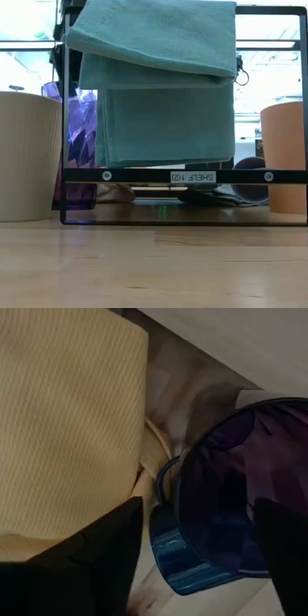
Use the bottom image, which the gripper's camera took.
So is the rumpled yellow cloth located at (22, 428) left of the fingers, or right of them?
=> My answer: left.
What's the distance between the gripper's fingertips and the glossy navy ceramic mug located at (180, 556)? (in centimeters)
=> That's about 13.9 cm.
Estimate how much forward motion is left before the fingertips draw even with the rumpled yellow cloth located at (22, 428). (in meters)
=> I'd say 0.095 m.
